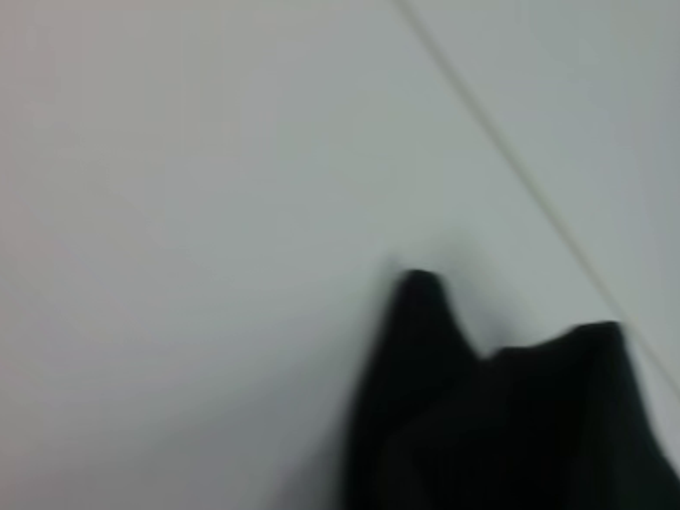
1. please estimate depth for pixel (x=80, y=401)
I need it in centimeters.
21.0 cm.
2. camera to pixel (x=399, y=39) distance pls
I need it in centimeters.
35.3 cm.
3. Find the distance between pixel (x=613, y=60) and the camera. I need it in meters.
0.495 m.
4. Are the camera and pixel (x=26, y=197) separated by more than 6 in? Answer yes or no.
Yes.
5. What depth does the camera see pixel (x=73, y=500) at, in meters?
0.201 m.
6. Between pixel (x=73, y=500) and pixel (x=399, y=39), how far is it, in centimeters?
20.4 cm.
